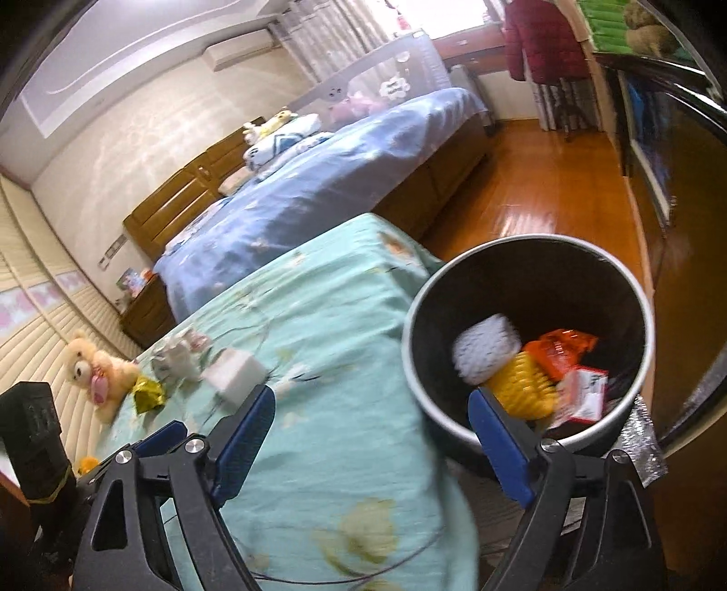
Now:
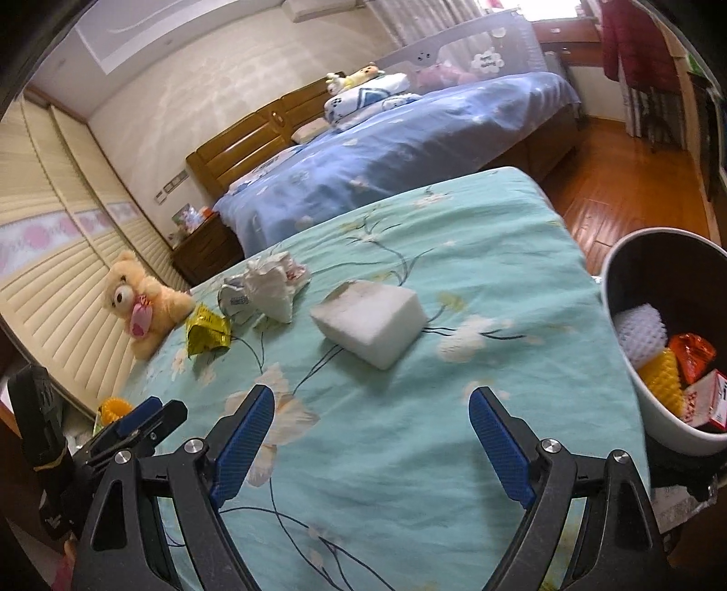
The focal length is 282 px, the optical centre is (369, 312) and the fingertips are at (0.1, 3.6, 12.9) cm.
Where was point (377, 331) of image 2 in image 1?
[227, 386]
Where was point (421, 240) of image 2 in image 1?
[282, 302]
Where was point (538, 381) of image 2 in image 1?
[328, 409]
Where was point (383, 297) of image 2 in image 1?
[235, 359]
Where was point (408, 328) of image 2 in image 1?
[252, 380]
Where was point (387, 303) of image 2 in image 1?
[235, 364]
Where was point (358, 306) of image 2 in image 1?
[223, 368]
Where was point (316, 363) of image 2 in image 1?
[212, 409]
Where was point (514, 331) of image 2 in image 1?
[312, 374]
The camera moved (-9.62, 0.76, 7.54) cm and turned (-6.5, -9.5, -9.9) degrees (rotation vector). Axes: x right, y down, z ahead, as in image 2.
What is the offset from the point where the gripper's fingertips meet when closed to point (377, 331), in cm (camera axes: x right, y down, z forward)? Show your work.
Match in image 1: (227, 386)
Lens distortion: too large to triangulate
Depth ≈ 16.3 cm
Right of the camera = (x − centre x) × depth / focal length = (377 − 369) × 16.3 / 282 = 0.5 cm
Down from the camera = (y − centre y) × depth / focal length = (331 − 312) × 16.3 / 282 = 1.1 cm
From the fingertips = (right, down, depth) − fingertips = (0.5, 1.1, 16.3) − (0.1, 3.6, 12.9) = (0.4, -2.5, 3.4) cm
Between the fingers? no
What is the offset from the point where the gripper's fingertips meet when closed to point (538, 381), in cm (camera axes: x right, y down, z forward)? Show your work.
Match in image 1: (328, 409)
Lens distortion: too large to triangulate
Depth ≈ 12.6 cm
Right of the camera ≈ 8.9 cm
Down from the camera ≈ 3.6 cm
From the fingertips = (right, down, depth) − fingertips = (8.9, 3.6, 12.6) − (0.1, 3.6, 12.9) = (8.8, 0.0, -0.3) cm
Between the fingers? no
